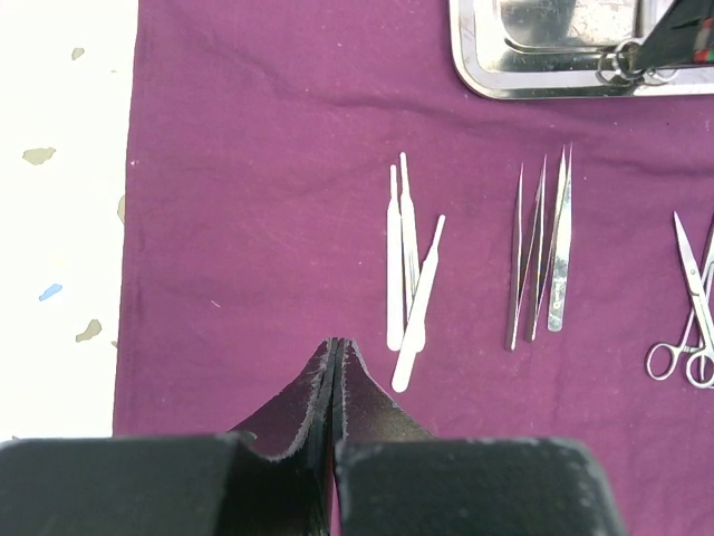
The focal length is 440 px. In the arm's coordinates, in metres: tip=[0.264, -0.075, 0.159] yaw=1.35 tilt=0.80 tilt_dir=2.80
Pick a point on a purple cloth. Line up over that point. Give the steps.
Purple cloth: at (276, 111)
Spot straight below the gripper: (323, 298)
Error right in the picture ≈ -0.031 m
Error up in the picture ≈ 0.122 m
Picture right, in the arm's axes = (cos(yaw), sin(yaw)) = (cos(1.35), sin(1.35)) = (0.219, 0.976)
Picture up, in the arm's axes = (-sin(yaw), cos(yaw)) = (-0.976, 0.219)
Move = error right × picture right + error up × picture up = -0.031 × (0.219, 0.976) + 0.122 × (-0.976, 0.219) = (-0.126, -0.004) m
Target = tip + move = (0.264, -0.075) + (-0.126, -0.004) = (0.138, -0.079) m
Distance to move = √((-0.126)² + (-0.004)²) = 0.126 m
Lined up before the move (within 0.02 m)? 0.126 ≥ 0.02, so no
